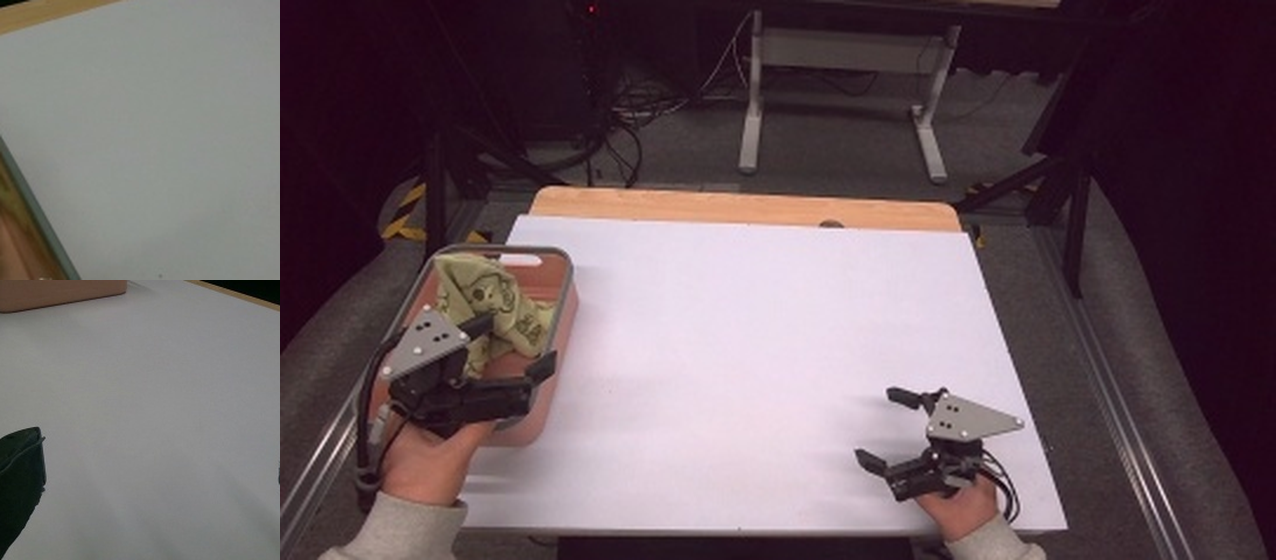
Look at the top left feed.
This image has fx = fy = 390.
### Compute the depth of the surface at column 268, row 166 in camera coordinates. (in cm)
32.6 centimetres.

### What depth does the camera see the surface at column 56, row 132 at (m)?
0.331 metres.

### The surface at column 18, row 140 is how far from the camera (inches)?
12.7 inches.

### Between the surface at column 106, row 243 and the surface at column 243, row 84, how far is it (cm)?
22.8 centimetres.

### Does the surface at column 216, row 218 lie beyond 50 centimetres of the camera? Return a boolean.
False

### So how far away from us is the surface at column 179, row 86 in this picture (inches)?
15.5 inches.

